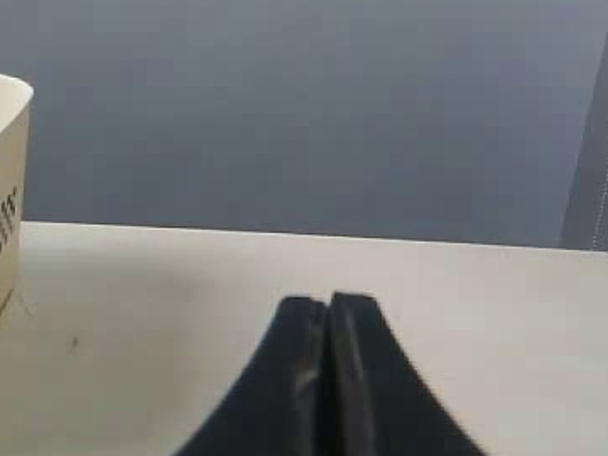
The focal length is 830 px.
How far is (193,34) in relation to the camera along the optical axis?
842 mm

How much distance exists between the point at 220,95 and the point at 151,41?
0.295ft

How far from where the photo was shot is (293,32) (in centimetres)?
84.9

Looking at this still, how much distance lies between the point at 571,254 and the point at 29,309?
42.9cm

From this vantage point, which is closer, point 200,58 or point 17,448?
point 17,448

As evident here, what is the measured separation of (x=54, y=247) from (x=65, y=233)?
0.076 feet

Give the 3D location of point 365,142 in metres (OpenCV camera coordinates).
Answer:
(0.068, -0.093, 0.907)

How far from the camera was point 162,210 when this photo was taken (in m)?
0.926

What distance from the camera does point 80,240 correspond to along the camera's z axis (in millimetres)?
651

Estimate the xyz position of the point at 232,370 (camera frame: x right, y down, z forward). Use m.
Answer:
(-0.043, 0.085, 0.517)

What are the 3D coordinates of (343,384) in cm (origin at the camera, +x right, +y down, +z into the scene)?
(0.4, 1.7, 9.4)

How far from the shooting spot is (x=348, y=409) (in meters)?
0.090

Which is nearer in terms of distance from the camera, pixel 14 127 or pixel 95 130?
pixel 14 127

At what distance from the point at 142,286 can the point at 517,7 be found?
0.506 meters

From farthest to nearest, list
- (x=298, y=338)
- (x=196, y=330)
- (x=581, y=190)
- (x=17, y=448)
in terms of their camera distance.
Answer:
(x=581, y=190) → (x=196, y=330) → (x=17, y=448) → (x=298, y=338)

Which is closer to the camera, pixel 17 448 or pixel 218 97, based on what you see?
pixel 17 448

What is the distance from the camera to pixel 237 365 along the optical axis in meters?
0.522

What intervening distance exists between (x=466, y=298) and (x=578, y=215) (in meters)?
0.459

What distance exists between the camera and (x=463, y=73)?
34.73 inches

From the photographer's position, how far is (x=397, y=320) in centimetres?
58.6

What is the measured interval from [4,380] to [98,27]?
1.471 ft

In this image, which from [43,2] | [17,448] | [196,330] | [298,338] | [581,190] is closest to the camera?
[298,338]

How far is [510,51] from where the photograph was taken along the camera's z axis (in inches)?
34.50
